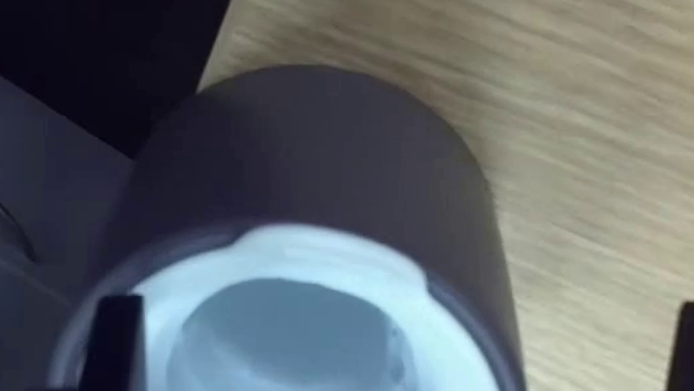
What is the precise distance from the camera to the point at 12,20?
104.5 centimetres

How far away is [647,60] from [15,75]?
3.125 ft

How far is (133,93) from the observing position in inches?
42.47

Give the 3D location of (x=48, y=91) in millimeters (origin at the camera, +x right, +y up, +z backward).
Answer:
(-340, 118, -1074)

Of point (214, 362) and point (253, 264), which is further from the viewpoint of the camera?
point (214, 362)

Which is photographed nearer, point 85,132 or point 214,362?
point 214,362

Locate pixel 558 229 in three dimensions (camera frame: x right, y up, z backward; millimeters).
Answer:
(52, -8, -247)

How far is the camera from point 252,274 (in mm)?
166

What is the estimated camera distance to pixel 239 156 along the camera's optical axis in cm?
18.7

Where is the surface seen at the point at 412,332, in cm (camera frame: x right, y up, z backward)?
(1.1, -2.3, -16.8)

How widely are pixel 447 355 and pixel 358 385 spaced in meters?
0.073

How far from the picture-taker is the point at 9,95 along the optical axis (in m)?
1.019

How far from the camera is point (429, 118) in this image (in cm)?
22.9

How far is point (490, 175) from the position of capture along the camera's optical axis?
24.2 centimetres

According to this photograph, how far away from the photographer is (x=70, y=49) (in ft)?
3.471

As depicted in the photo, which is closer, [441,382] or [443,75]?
[441,382]

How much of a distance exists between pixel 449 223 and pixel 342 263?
0.030 metres

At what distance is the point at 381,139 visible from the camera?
20.2 centimetres

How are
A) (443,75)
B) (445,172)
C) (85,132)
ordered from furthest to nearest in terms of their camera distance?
(85,132)
(443,75)
(445,172)

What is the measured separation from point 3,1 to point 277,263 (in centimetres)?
97.5

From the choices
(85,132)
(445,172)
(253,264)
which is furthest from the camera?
(85,132)

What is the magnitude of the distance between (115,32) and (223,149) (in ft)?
2.976

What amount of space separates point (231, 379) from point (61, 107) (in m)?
0.903
